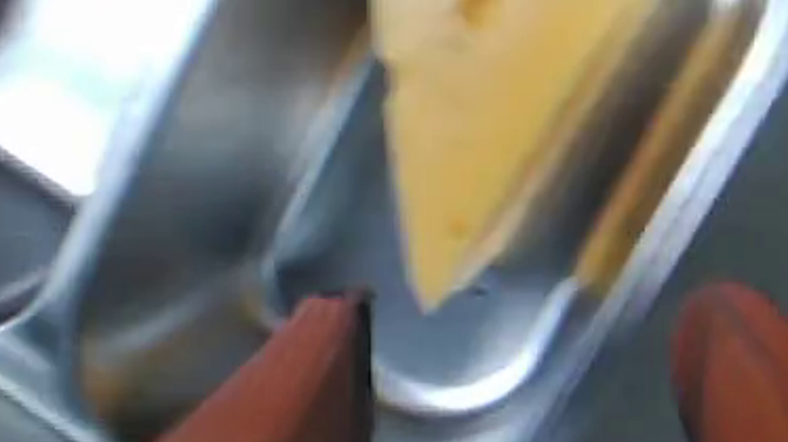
the yellow cheese located at (x=504, y=34) distance along gripper axis: 7.1cm
in-hand camera vertical offset from the gripper axis to the yellow cheese located at (x=504, y=34): 1.7cm up
side offset from the fingertips to the yellow cheese located at (x=504, y=34): 0.5cm to the left
